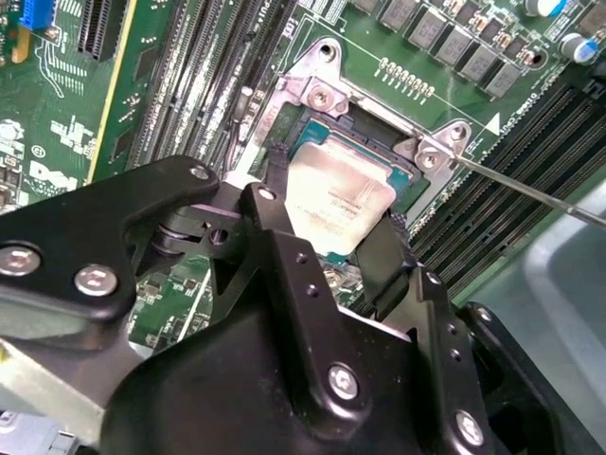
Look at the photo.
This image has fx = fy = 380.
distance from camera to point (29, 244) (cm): 6.1
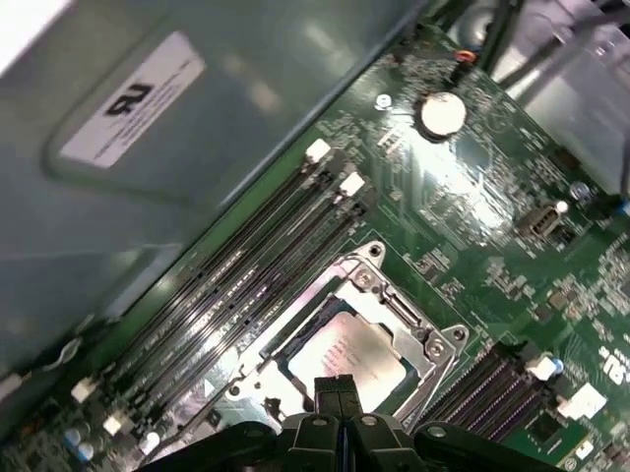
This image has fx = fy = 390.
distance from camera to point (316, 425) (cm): 10.2
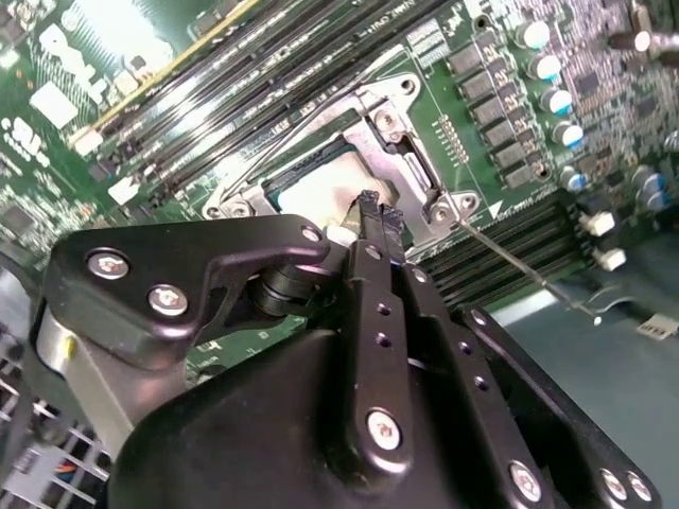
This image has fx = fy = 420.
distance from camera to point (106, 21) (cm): 14.3
